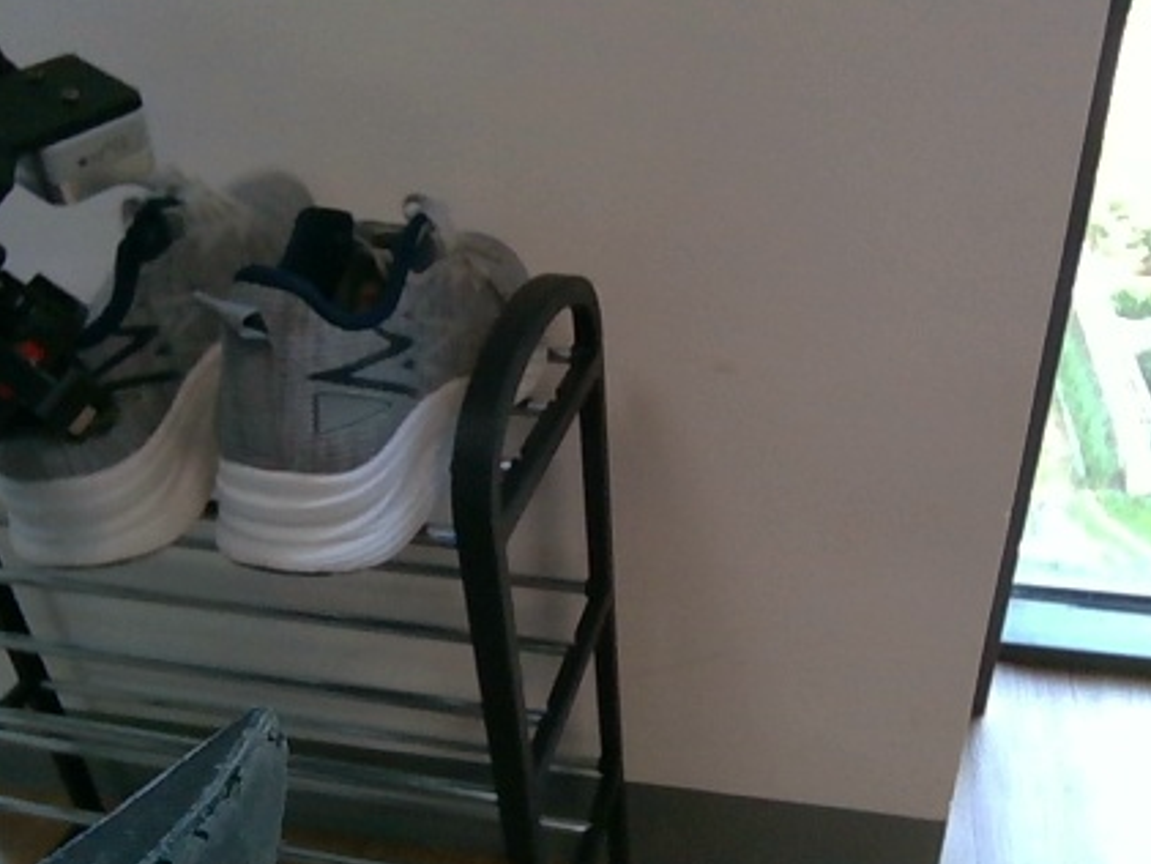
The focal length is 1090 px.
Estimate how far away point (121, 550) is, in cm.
41.0
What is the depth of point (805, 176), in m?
0.55
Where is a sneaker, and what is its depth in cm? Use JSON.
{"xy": [110, 496], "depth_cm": 39.9}
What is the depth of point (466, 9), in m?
0.53
